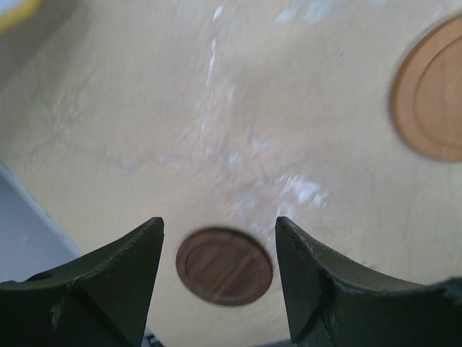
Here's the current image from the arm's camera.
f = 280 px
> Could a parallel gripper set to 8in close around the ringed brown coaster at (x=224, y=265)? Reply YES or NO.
YES
